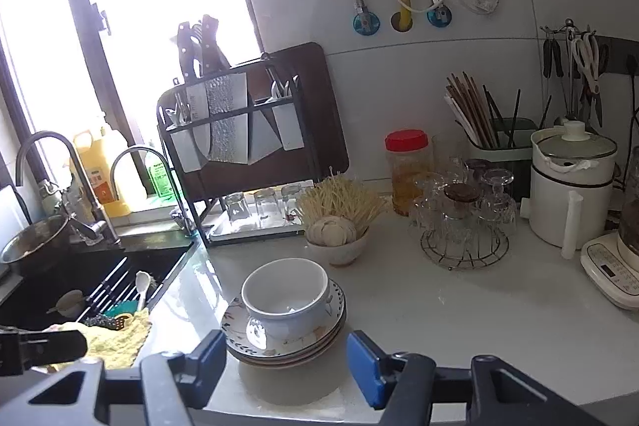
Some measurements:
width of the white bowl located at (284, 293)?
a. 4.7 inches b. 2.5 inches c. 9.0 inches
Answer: a. 4.7 inches
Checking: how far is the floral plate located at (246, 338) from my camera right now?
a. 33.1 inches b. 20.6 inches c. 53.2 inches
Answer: b. 20.6 inches
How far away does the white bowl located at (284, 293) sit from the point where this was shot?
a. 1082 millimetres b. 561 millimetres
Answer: b. 561 millimetres
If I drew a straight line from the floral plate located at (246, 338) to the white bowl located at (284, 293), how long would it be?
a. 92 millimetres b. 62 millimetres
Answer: a. 92 millimetres
